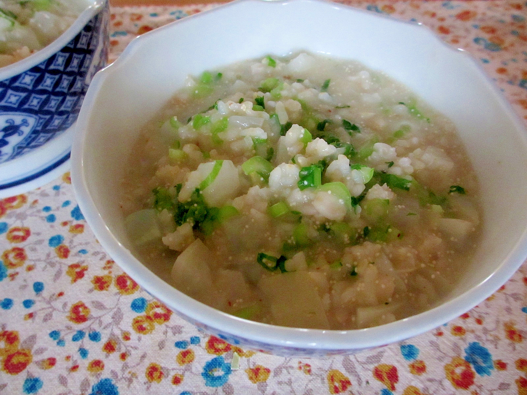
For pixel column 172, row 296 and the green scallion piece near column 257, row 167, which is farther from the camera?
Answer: green scallion piece near column 257, row 167
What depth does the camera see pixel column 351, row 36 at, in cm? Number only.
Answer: 24.0
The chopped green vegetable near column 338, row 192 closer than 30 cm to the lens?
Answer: Yes.
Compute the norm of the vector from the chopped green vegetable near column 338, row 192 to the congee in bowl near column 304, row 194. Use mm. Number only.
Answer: 10
